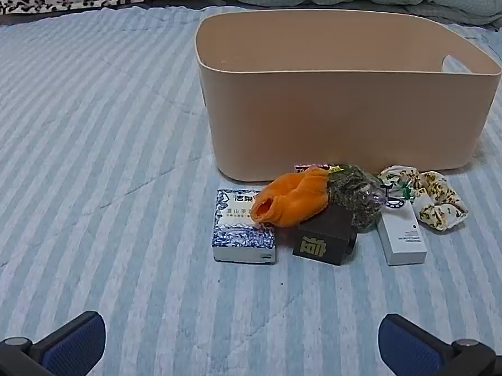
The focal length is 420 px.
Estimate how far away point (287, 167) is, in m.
0.363
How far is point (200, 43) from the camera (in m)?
0.387
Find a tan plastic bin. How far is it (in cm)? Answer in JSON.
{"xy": [346, 115], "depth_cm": 32.6}
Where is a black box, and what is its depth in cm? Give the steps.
Location: (324, 240)
Opposite edges: (318, 261), (331, 204)
Apparent size = sqrt((331 - 318)**2 + (261 - 204)**2) = 58 px
Physical size ~ 4.4 cm
Depth = focal length * physical size / apparent size = 420 * 4.4 / 58 = 31.9 cm
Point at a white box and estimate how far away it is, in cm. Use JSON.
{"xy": [402, 235], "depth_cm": 30.9}
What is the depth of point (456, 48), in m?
0.402
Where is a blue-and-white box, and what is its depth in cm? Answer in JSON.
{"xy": [243, 226], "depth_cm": 30.7}
